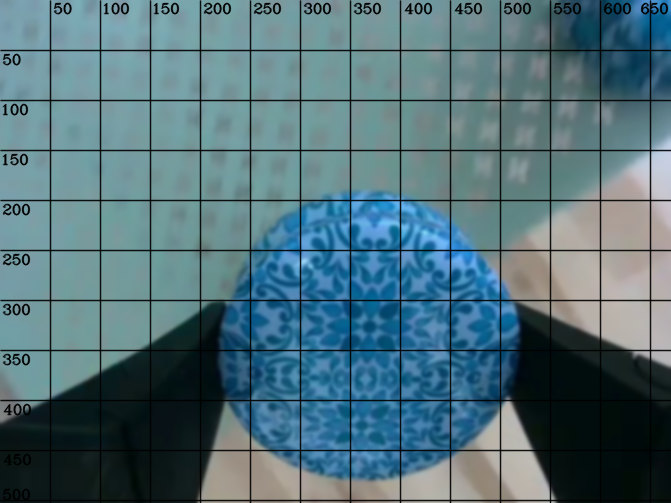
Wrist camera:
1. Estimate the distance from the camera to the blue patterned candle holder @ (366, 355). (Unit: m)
Roughly 0.088 m.
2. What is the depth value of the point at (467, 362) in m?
Roughly 0.089 m.
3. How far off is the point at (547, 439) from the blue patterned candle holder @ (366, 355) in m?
Roughly 0.038 m.
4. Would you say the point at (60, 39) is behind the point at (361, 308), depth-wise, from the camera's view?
Yes.
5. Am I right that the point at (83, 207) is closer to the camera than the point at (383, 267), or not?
No.
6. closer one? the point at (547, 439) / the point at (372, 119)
The point at (547, 439).
